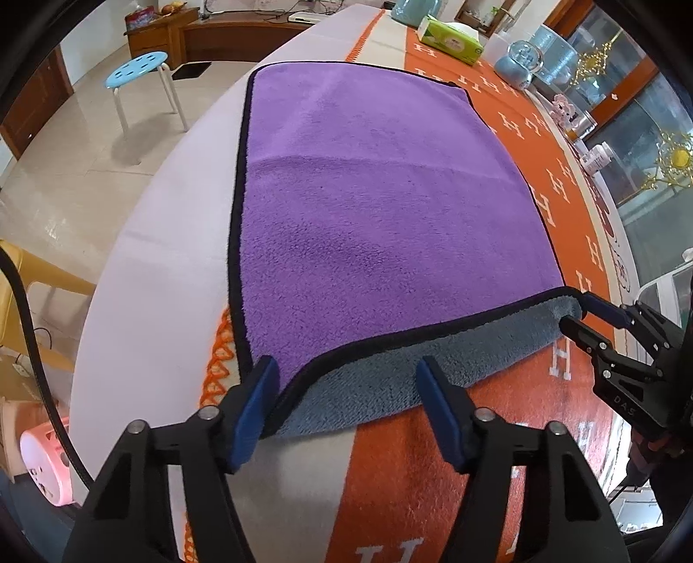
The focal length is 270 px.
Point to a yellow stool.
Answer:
[26,277]

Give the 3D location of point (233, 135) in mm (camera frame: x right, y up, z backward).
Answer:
(-82, 117, -160)

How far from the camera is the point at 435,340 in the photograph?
0.132 metres

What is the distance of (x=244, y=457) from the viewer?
6.8 centimetres

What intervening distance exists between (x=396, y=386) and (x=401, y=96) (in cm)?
27.1

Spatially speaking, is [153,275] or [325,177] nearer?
[153,275]

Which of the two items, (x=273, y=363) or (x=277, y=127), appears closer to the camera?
(x=273, y=363)

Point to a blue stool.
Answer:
(143,69)

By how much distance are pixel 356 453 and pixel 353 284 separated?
90 mm

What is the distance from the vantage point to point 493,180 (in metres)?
0.211

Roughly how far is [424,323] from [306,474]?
0.342ft

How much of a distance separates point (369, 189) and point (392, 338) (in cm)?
9.8

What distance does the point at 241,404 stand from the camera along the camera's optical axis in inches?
3.11

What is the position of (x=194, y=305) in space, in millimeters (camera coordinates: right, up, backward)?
(-78, -6, -122)

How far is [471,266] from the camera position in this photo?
0.169 m

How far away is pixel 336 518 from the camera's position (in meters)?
0.105

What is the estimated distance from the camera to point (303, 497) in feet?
0.348

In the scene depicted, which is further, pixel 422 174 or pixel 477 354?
pixel 422 174

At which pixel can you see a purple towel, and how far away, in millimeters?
(372, 208), 161 millimeters

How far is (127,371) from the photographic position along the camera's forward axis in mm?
102
